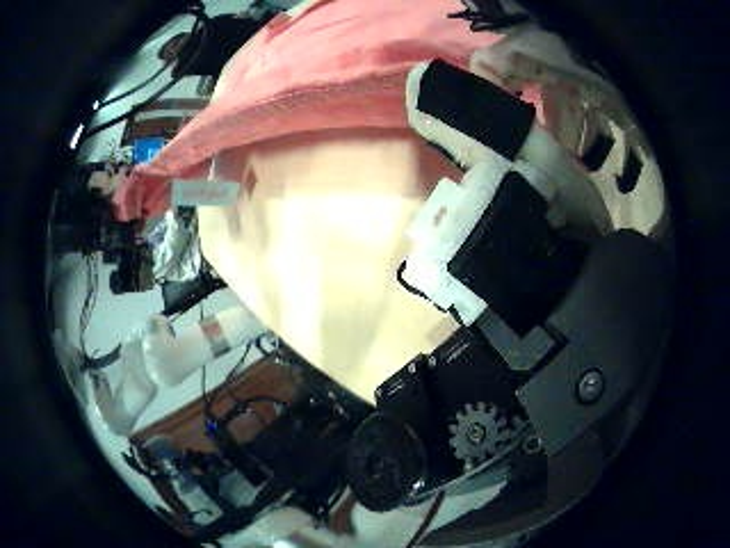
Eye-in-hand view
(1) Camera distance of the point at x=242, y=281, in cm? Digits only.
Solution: 32.8
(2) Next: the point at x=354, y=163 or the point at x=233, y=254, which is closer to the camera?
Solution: point at x=354, y=163
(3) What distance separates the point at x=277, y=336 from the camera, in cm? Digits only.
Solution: 39.8
